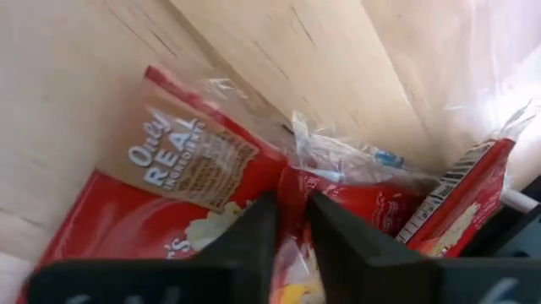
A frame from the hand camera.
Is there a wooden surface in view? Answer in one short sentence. Yes, a pale wooden surface is visible.
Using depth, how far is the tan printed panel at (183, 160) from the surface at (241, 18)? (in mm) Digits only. 47
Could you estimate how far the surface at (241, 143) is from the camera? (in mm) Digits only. 90
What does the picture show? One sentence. Dark gripper fingers are at a crumpled red printed packet on a pale wooden surface, with clear plastic and another red package nearby.
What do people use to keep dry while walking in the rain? An umbrella or raincoat
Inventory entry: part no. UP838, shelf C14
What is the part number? UP838
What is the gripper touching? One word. Packet
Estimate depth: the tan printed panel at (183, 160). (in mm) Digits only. 85
